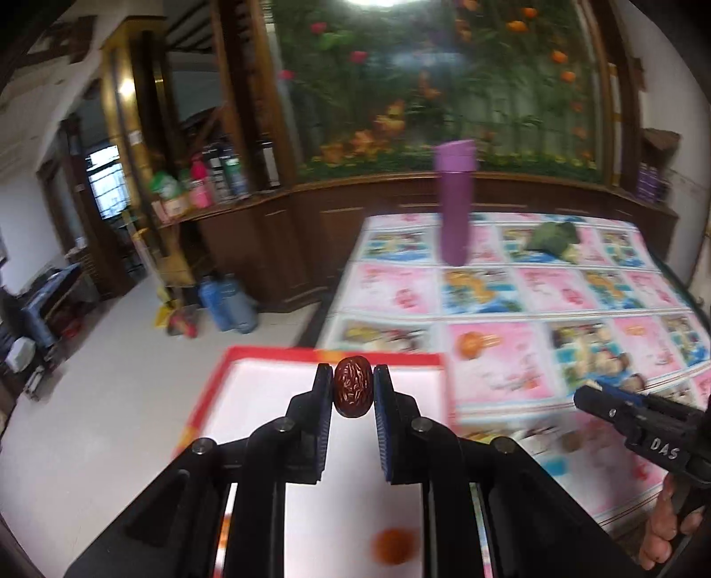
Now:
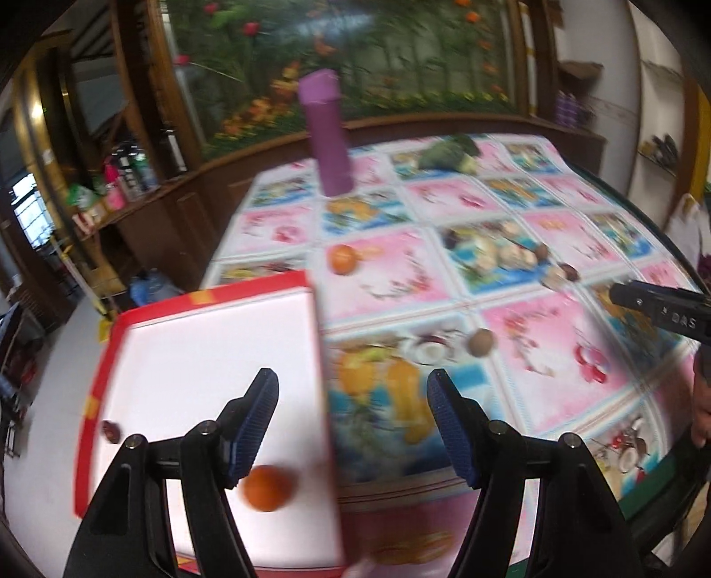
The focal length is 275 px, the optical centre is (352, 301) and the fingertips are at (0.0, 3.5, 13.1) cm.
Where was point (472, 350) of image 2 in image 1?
[564, 446]
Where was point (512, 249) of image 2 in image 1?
[603, 356]
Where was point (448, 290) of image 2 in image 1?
[551, 389]
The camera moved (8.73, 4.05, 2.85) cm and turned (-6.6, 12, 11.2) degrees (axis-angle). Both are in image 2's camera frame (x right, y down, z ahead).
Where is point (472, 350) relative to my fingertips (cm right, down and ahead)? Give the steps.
Match in image 1: (564, 446)
Lens distortion: too large to triangulate
Estimated depth ≈ 20.0 cm
Right of the camera ≈ 9.5 cm
Down from the camera ≈ 3.9 cm
Offset = (right, down, depth) - fingertips = (9.5, 3.9, 20.0) - (0.0, 3.5, 13.1) = (9.5, 0.4, 6.9) cm
Would the fingertips close on that exact spot? no
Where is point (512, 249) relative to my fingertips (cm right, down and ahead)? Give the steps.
Match in image 1: (603, 356)
Lens distortion: too large to triangulate
Estimated depth ≈ 25.4 cm
Right of the camera ≈ 17.1 cm
Down from the camera ≈ -5.5 cm
Offset = (right, down, depth) - fingertips = (17.1, -5.5, 25.4) - (0.0, 3.5, 13.1) = (17.1, -9.0, 12.3) cm
Would the fingertips close on that exact spot? no
